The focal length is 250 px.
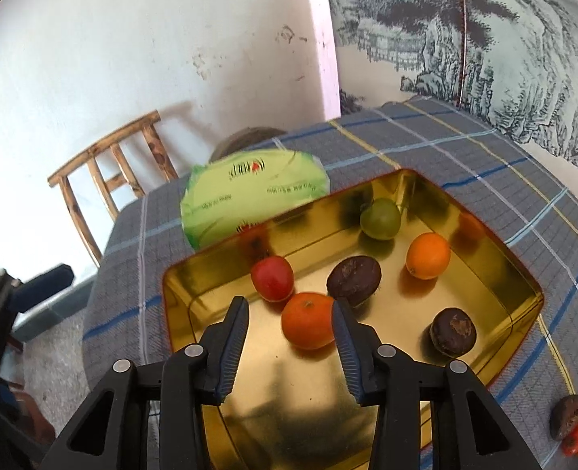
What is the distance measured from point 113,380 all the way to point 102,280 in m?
0.242

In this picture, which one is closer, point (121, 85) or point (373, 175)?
point (373, 175)

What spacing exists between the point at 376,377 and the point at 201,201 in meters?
0.187

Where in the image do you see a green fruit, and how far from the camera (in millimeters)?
[380,219], 198 millimeters

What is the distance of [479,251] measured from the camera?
16.3 cm

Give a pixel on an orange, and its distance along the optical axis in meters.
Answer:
[308, 320], 0.145 meters

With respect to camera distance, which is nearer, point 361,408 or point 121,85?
point 361,408

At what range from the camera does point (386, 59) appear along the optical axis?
585 millimetres

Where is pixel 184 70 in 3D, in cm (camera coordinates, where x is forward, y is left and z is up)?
(63.5, 33.9, 53.7)

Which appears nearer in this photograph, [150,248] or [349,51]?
[150,248]

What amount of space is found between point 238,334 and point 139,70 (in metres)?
0.855

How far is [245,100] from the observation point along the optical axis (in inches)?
31.69

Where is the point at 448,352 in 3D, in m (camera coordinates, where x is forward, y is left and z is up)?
(0.127, -0.106, -0.078)

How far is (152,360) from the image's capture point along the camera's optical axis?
163 millimetres

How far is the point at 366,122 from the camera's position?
397mm

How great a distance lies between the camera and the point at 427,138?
0.346 m

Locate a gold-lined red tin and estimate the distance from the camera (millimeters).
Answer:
(190, 288), 187 millimeters

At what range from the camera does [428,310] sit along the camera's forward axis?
0.167 m

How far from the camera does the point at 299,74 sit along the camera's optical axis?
0.823 m

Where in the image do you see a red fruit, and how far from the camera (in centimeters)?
[273,278], 17.5 centimeters

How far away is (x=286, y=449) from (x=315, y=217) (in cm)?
17.6
